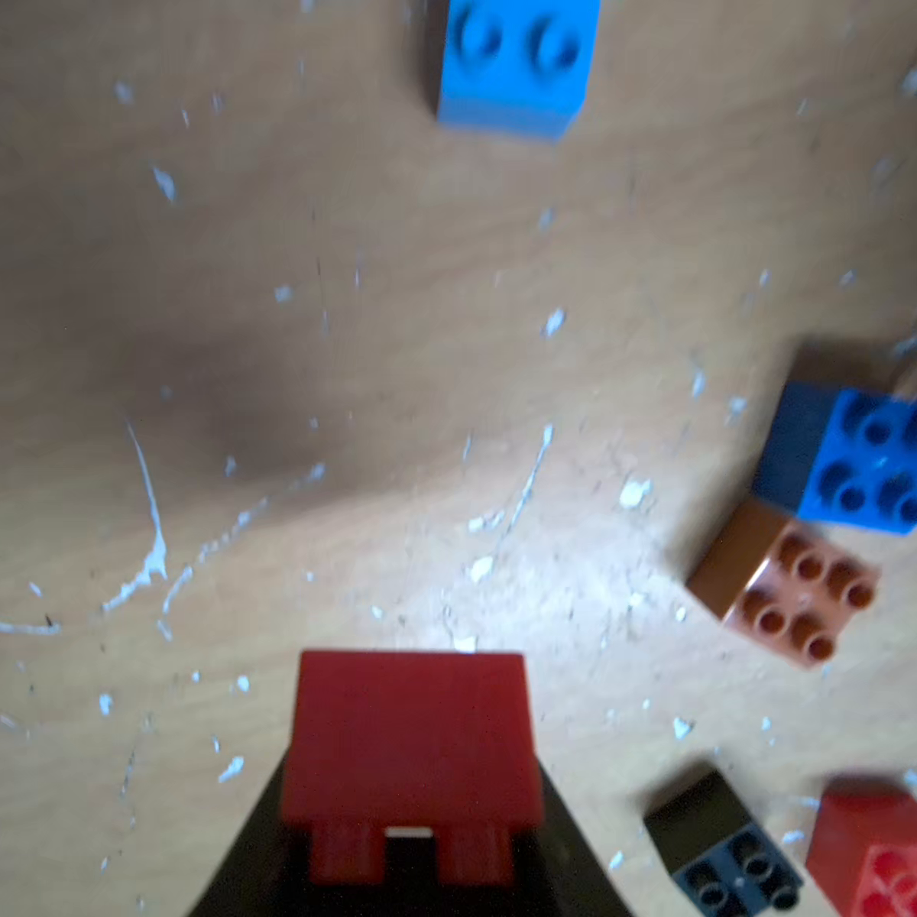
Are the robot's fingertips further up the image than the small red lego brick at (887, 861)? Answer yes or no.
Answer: yes
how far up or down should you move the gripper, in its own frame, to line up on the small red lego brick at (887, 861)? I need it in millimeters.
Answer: down: 92 mm
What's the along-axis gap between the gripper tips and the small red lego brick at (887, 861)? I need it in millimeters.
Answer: approximately 30 mm
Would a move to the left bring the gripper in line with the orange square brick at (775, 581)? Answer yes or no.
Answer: no
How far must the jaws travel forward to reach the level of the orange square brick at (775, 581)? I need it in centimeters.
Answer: approximately 5 cm
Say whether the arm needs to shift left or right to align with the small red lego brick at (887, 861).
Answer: right
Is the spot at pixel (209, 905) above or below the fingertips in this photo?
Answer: below
